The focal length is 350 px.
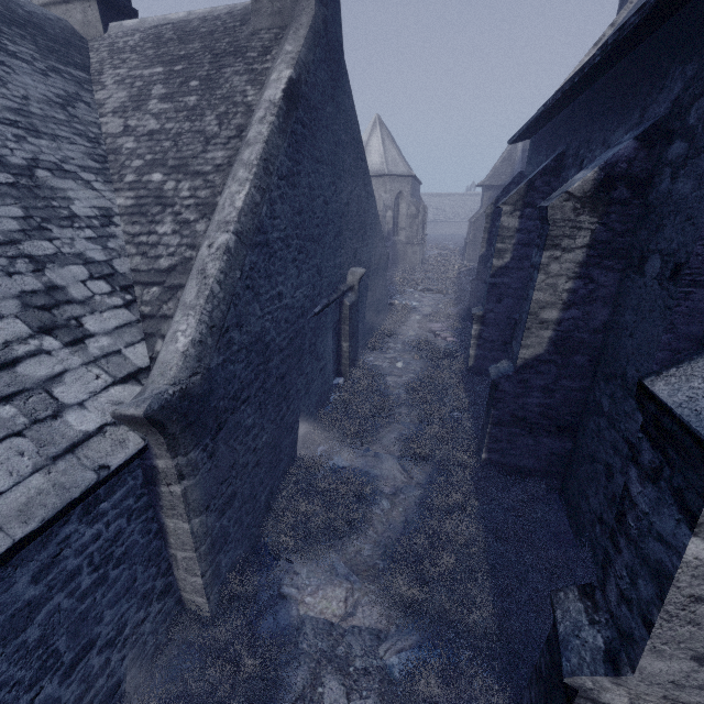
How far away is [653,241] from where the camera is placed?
4.33 metres

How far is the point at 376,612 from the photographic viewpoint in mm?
4578

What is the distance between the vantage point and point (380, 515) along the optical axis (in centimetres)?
604

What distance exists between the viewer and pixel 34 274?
368 cm

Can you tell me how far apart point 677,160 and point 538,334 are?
2617mm

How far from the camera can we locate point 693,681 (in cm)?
203

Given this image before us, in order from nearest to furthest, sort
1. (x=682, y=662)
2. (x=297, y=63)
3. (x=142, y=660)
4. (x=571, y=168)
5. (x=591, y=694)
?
(x=682, y=662) < (x=591, y=694) < (x=142, y=660) < (x=297, y=63) < (x=571, y=168)

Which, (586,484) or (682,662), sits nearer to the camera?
(682,662)

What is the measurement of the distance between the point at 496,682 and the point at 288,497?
355 cm

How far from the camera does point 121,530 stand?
135 inches

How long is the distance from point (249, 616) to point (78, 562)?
231cm

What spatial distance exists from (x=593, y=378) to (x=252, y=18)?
924cm

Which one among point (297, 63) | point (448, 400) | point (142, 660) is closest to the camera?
point (142, 660)

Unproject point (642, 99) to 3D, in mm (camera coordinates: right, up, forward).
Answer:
(4075, 3536, 4930)

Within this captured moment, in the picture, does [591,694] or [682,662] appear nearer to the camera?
[682,662]

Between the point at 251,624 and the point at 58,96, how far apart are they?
29.0 feet

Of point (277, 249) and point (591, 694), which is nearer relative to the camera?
point (591, 694)

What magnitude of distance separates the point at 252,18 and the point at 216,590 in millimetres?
9952

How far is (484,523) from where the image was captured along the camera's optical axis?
5.57 meters

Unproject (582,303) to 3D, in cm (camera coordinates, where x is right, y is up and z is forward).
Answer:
(349, 74, 533)

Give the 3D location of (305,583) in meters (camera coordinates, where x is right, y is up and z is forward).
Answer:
(-0.66, -3.26, 4.96)

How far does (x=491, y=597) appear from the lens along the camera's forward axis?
451cm

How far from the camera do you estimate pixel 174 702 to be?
11.4 ft
